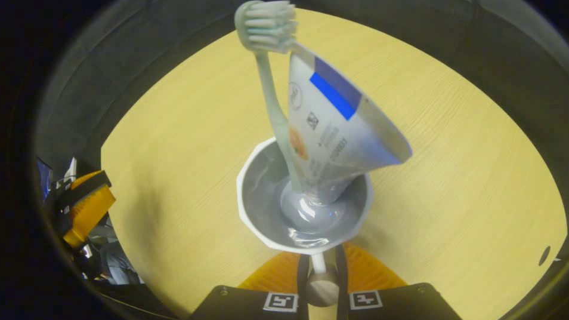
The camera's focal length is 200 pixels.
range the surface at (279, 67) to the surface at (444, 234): 391mm
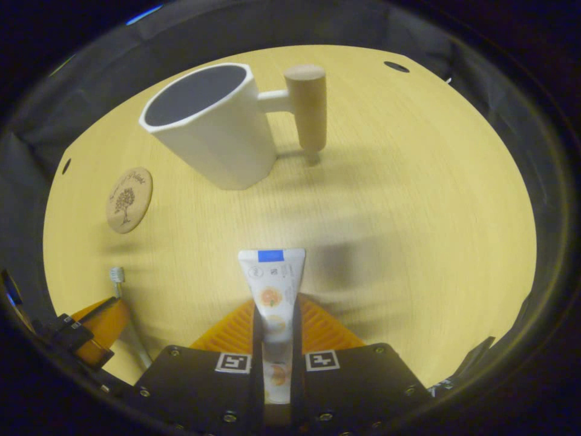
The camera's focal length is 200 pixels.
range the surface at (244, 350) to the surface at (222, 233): 120mm
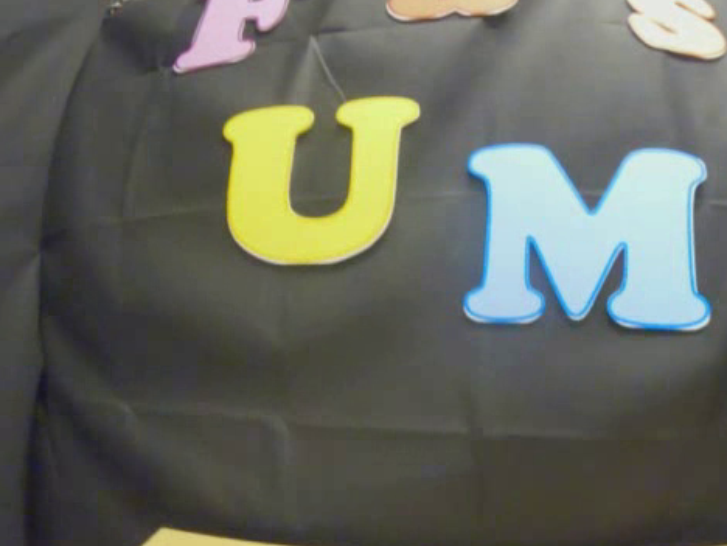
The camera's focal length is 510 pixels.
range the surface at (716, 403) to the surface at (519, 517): 445mm
